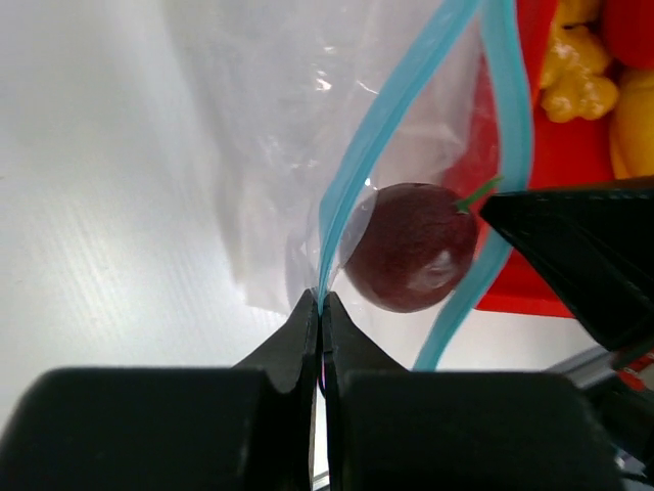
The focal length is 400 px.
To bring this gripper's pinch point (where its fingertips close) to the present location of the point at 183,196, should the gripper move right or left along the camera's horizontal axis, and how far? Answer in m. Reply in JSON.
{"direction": "left", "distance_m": 0.093}

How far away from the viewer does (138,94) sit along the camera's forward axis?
239 millimetres

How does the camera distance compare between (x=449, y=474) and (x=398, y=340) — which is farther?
(x=398, y=340)

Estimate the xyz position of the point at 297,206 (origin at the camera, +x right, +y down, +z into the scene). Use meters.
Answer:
(-0.022, -0.031, 0.287)

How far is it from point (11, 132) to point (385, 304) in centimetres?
22.7

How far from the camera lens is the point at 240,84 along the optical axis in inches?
10.12

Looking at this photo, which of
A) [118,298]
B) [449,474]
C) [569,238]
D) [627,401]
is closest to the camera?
[449,474]

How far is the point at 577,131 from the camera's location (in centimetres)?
36.0

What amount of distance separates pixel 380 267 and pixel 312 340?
0.251 ft

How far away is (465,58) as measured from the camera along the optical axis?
0.966 feet

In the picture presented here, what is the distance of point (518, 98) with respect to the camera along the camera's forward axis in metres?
0.174

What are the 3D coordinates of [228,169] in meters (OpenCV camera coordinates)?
(-0.067, -0.054, 0.266)

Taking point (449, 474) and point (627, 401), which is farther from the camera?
point (627, 401)

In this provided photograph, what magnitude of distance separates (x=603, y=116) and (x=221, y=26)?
34.4 cm

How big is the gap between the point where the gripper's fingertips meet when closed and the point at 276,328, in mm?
166

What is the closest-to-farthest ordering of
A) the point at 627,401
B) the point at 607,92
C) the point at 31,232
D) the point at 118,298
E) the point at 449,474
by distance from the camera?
the point at 449,474, the point at 31,232, the point at 118,298, the point at 607,92, the point at 627,401

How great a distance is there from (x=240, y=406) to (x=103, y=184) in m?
0.255

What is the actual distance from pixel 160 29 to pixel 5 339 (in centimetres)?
21.2

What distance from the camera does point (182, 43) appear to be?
0.240 m

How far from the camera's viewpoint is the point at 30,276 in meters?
0.241

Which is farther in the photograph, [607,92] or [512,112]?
[607,92]

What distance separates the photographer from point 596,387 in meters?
0.460

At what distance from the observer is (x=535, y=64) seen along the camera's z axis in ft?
0.787

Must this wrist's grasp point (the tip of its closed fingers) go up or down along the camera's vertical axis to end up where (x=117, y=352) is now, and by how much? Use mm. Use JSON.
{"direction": "down", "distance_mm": 51}

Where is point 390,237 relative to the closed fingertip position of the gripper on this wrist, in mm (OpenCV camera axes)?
(28, -24, 16)

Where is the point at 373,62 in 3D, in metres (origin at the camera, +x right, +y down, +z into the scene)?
(0.032, -0.134, 0.284)

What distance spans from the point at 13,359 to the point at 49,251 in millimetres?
74
